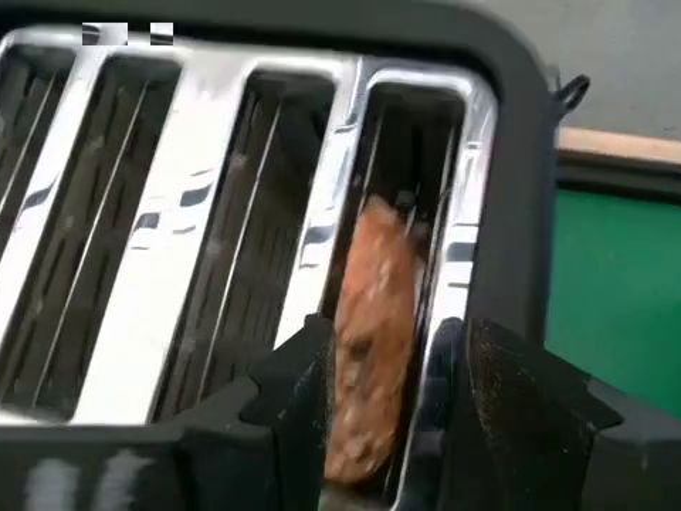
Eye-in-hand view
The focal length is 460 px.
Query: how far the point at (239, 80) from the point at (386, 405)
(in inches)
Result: 5.2in
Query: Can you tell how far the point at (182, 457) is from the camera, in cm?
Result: 3.8cm
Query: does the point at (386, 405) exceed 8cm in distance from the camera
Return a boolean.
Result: true
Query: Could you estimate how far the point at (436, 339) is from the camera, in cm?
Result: 13.5cm
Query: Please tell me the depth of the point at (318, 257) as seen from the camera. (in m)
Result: 0.153m
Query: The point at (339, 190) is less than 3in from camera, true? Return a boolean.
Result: false
